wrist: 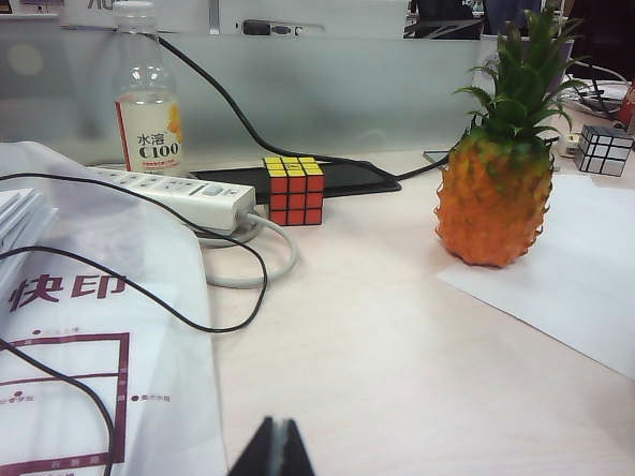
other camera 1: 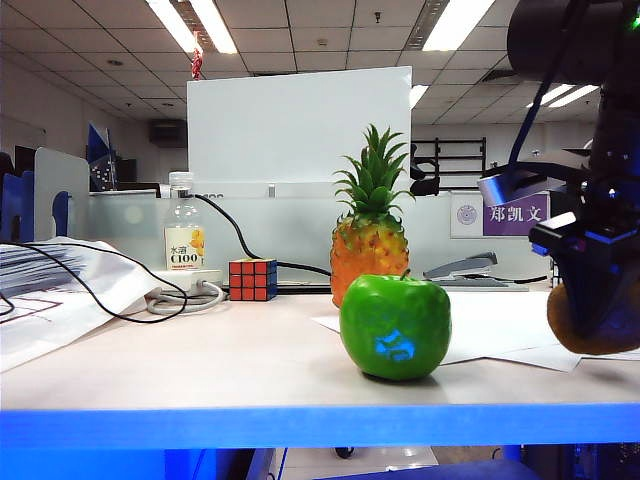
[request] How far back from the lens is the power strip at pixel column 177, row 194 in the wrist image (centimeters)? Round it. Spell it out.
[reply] forty-seven centimetres
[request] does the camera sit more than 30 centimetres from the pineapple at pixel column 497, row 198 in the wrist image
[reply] yes
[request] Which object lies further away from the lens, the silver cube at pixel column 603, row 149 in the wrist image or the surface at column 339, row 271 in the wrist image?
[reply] the silver cube at pixel column 603, row 149 in the wrist image
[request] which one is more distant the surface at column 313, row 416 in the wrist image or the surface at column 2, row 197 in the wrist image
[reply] the surface at column 2, row 197 in the wrist image
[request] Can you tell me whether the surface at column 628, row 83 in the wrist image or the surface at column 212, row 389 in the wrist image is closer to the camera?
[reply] the surface at column 212, row 389 in the wrist image
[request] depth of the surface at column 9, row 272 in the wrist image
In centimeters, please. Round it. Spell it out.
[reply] thirty-two centimetres
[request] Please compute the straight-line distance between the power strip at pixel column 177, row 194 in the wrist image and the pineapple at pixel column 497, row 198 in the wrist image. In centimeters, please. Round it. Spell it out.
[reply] thirty centimetres
